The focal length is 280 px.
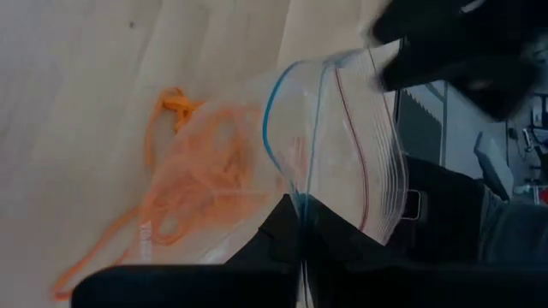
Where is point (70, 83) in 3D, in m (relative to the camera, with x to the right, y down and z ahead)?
(-0.149, -0.053, 0.199)

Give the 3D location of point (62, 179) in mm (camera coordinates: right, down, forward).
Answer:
(-149, 16, 192)

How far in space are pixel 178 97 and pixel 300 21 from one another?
0.196 meters

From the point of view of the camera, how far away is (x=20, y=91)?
18.2cm

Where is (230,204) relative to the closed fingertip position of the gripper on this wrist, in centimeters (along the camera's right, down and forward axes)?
(-5.2, 2.5, 14.5)

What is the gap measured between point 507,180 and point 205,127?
40.94 inches

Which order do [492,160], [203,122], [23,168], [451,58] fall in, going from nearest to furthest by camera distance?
[451,58] → [23,168] → [203,122] → [492,160]

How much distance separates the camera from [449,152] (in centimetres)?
239.8

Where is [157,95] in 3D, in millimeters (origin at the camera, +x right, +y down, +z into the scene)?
(-101, -52, 235)

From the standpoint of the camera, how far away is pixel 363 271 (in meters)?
0.050

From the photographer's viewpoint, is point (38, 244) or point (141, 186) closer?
point (38, 244)

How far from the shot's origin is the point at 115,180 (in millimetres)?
212

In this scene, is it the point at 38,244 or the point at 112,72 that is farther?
the point at 112,72

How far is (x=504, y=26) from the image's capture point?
152mm

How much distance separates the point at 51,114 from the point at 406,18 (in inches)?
9.06

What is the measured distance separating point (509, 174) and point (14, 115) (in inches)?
47.61

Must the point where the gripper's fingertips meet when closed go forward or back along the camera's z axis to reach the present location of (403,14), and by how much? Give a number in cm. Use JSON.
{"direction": "forward", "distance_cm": 2.4}

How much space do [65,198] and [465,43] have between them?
273mm

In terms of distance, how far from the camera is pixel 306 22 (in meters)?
0.355

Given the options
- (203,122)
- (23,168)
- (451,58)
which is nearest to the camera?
(451,58)

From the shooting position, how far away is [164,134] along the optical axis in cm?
23.6

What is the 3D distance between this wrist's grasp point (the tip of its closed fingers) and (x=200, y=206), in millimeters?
155

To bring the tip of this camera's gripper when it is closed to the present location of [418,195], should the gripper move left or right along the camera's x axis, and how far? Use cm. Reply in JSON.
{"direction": "right", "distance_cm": 19.5}

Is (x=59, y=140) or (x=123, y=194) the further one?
(x=123, y=194)

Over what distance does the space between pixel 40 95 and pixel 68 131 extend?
0.094 ft

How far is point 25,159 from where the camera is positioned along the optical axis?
181 mm

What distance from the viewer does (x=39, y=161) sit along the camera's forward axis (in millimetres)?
185
